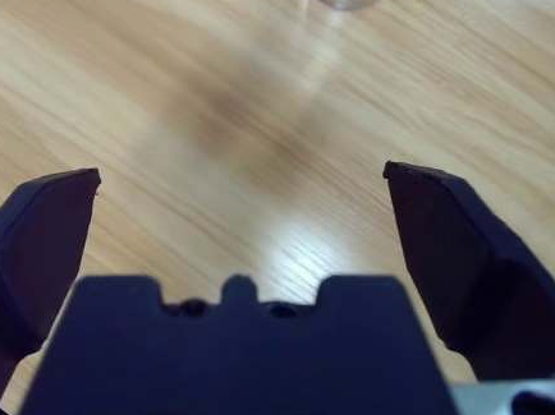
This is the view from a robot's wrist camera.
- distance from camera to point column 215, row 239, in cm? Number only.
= 27.8
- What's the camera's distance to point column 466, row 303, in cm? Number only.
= 8.5
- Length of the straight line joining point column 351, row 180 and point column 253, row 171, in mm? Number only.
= 71
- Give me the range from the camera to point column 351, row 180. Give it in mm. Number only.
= 283
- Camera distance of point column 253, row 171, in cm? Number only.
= 27.9
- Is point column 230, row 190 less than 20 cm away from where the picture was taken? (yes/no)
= no
